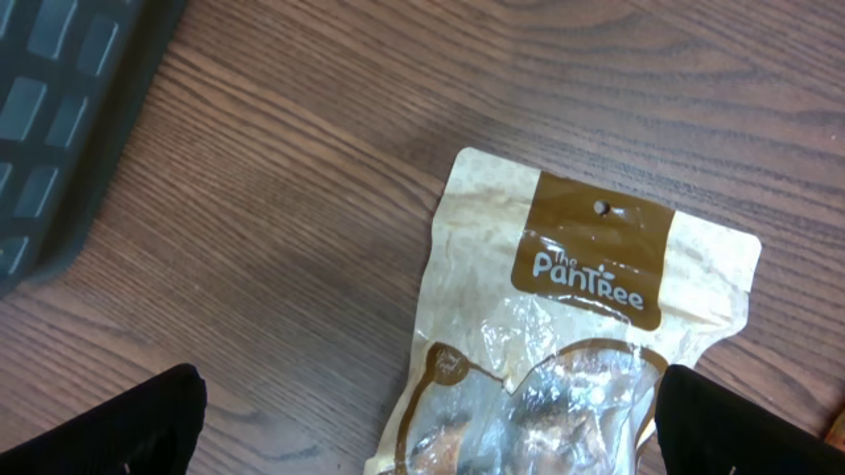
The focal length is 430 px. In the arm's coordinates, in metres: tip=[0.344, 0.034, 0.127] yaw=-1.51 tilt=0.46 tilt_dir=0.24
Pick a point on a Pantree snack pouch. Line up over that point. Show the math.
Pantree snack pouch: at (585, 289)
Spot straight below the gripper: (442, 305)
Gap right in the image: about 0.067 m
Gap up in the image: about 0.011 m
Image right, in the arm's axes = (cos(yaw), sin(yaw)) = (cos(-1.51), sin(-1.51)) = (0.061, -0.998)
Image up, in the arm's axes = (-sin(yaw), cos(yaw)) = (0.998, 0.061)
Move = gap right * image right + gap up * image up = 0.067 * (0.061, -0.998) + 0.011 * (0.998, 0.061) = (0.015, -0.066) m
New position = tip + move = (0.344, 0.034) + (0.015, -0.066) = (0.359, -0.032) m
Distance to move = sqrt(0.015^2 + (-0.066)^2) = 0.068 m
Already lined up (within 0.02 m)? 0.068 >= 0.02, so no
